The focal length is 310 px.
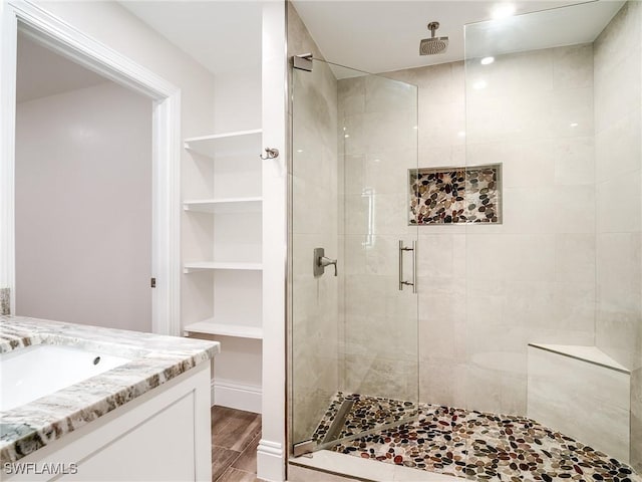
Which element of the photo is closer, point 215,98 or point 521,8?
point 521,8

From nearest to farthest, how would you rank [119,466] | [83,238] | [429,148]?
[119,466] → [429,148] → [83,238]

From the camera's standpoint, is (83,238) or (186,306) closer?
(186,306)

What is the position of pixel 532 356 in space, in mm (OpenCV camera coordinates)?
(1242, 681, 1842)

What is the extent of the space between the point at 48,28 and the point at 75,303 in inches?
88.6

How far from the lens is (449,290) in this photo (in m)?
2.24

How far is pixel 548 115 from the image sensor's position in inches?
69.6

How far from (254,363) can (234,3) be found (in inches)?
89.3

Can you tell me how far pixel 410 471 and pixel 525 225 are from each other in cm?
149

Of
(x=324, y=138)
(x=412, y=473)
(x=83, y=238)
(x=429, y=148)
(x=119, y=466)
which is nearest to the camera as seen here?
(x=119, y=466)

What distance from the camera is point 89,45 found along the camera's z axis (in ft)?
5.20

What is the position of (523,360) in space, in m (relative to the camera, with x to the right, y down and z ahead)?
(1.21, 0.71, 1.87)

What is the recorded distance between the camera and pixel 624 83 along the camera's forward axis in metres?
1.58

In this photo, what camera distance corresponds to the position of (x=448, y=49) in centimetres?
209

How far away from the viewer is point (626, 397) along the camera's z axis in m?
1.53

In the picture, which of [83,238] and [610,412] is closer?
[610,412]

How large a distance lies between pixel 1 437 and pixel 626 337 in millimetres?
2291

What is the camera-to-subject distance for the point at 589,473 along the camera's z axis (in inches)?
59.2

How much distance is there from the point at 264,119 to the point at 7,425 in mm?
1469

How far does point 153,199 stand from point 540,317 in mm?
2514

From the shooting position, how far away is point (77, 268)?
9.14 ft

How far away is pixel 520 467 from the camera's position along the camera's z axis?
5.16ft

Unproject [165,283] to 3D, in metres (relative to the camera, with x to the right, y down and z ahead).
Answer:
(-1.03, 0.28, 2.06)
